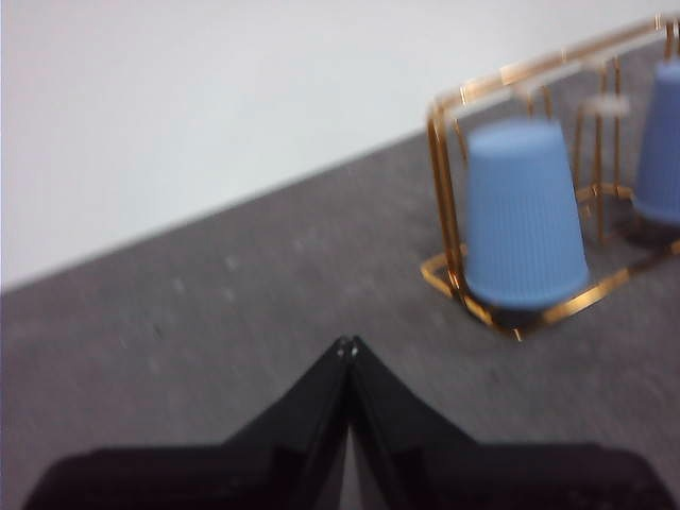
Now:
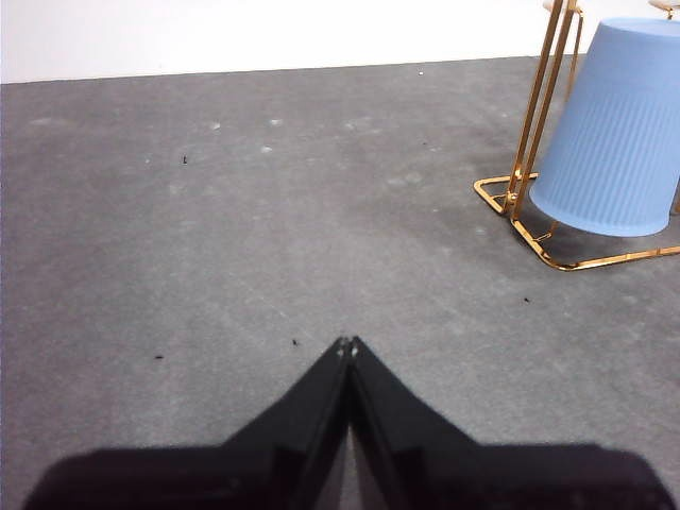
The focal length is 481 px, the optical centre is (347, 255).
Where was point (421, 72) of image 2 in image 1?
[349, 171]
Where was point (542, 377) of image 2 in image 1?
hidden
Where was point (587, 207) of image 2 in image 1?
[514, 283]
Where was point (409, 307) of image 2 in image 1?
hidden
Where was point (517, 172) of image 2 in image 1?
[451, 255]
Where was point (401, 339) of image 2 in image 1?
hidden
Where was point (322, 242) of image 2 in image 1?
hidden
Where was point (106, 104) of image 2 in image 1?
[74, 294]
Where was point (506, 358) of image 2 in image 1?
hidden
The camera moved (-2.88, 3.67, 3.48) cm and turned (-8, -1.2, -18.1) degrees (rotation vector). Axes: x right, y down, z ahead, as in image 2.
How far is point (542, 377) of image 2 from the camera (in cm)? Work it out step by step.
Match in image 1: hidden, so can't triangulate
Estimated depth ≈ 25.5 cm
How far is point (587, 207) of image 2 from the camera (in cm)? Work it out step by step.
Match in image 1: (514, 283)
Lens distortion: small
With the camera's turn undone = (514, 283) rotated by (8, 1.2, 18.1) degrees = (518, 269)
Shift in x = 518 − 587 = -69 px
Pixels from centre = 518 − 347 = 171 px
Depth = (focal length × move right − pixels from centre × move ahead) ÷ shift = (481 × (-2.88) − 171 × 3.48) ÷ (-69) = (-1385.28 − 595.08) ÷ (-69) = -1980.36 ÷ (-69) = 28.7 cm
